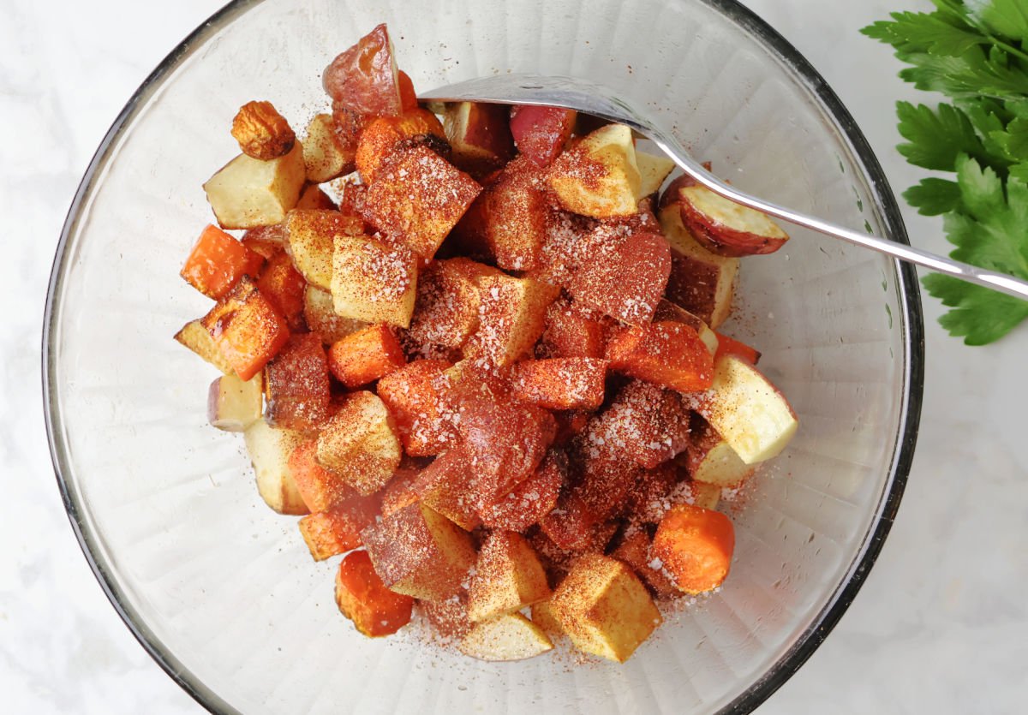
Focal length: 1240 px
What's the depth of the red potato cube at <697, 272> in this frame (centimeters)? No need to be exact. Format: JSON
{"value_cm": 33}

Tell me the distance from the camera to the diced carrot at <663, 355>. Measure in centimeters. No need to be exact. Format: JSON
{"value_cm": 31}

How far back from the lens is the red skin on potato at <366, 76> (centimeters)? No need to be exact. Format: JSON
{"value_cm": 33}

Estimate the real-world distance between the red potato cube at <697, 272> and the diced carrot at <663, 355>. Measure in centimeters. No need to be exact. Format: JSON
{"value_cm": 3}

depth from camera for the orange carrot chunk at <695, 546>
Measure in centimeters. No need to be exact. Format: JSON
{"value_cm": 32}

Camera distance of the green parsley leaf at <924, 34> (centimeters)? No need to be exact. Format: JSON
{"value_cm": 34}

